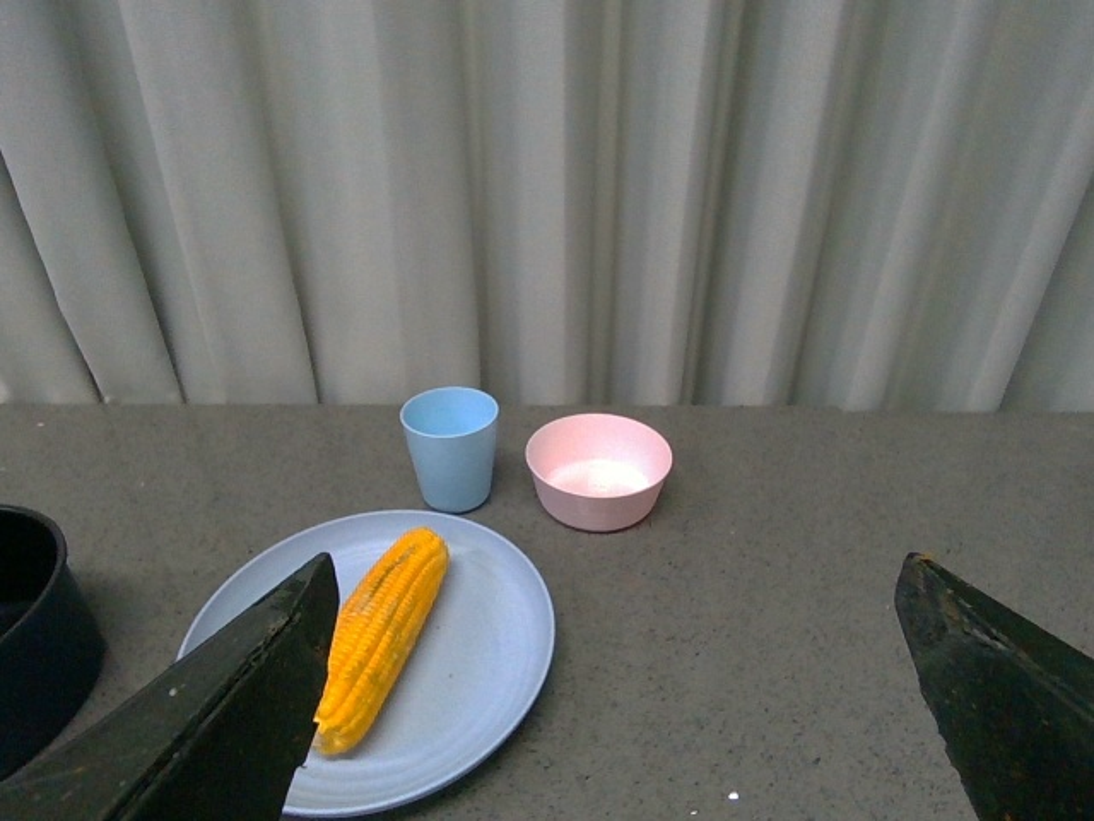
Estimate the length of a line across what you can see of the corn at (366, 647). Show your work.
Actual span ~ 15.3 cm
Opposite edges: (317, 746), (426, 529)
Span in pixels = sqrt((426 - 317)**2 + (746 - 529)**2) = 243 px
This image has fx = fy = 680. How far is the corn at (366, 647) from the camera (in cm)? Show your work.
Depth = focal length * actual span / span in pixels = 680 * 15.3 / 243 = 42.8 cm
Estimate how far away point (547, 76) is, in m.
0.57
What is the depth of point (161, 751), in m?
0.06
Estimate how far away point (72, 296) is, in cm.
63.4
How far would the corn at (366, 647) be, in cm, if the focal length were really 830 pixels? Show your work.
Depth = focal length * actual span / span in pixels = 830 * 15.3 / 243 = 52.3 cm
